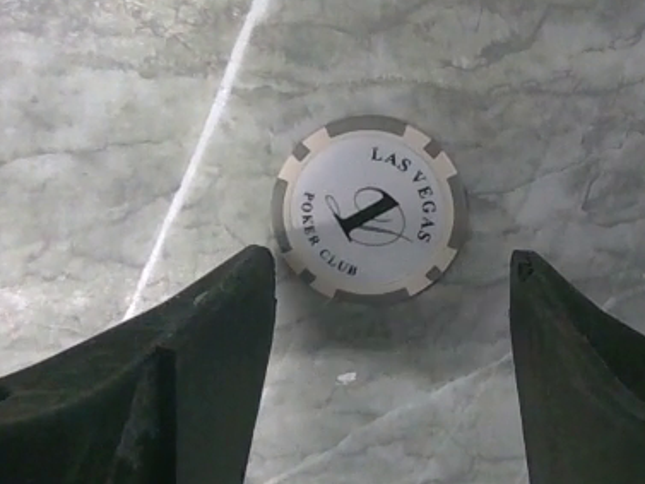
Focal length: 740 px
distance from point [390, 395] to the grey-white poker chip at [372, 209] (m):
0.04
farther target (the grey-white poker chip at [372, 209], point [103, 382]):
grey-white poker chip at [372, 209]
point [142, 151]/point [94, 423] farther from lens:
point [142, 151]
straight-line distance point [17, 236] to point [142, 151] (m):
0.03
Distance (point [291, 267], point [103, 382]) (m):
0.08
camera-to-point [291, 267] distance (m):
0.16
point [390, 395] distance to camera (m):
0.17
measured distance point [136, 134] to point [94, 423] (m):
0.09
